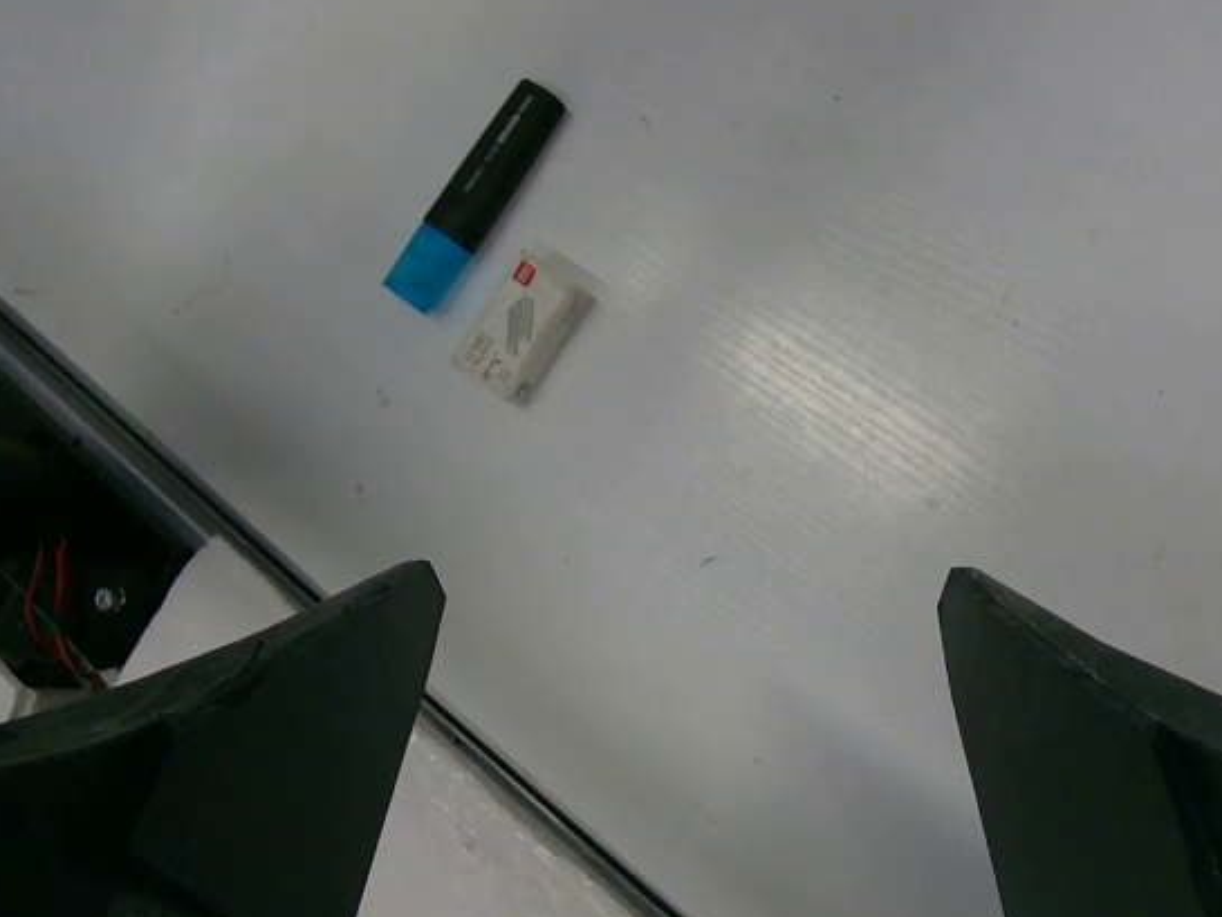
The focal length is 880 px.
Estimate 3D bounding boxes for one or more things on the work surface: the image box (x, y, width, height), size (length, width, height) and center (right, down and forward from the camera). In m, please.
- white eraser: [453, 251, 141, 153], [0.058, 0.033, 0.015], [-0.031, -0.052, 0.357] m

